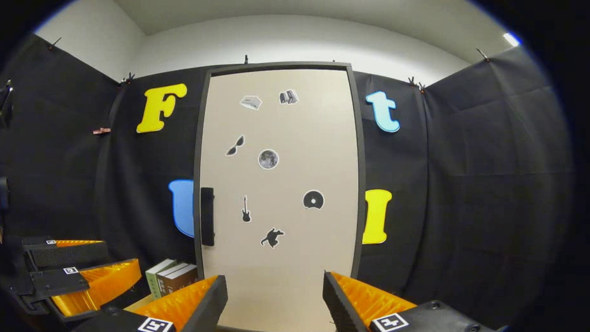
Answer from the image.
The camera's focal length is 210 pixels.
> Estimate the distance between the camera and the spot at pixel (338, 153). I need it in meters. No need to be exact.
approx. 0.43 m
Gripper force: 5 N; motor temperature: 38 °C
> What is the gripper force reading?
The gripper force reading is 5 N.
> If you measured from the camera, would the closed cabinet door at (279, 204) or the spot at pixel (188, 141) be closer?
the closed cabinet door at (279, 204)
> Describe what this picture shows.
Grippers with orange fingers face a pale panel with a dark frame and black-and-white stickers, with black cloth and large yellow and blue letters around it.
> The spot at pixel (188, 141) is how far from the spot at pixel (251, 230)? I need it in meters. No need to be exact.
approx. 0.70 m
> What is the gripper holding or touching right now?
The gripper isn't holding or touching anything.
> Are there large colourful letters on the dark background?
Yes, there are.
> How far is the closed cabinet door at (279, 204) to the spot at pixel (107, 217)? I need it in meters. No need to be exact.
approx. 1.12 m
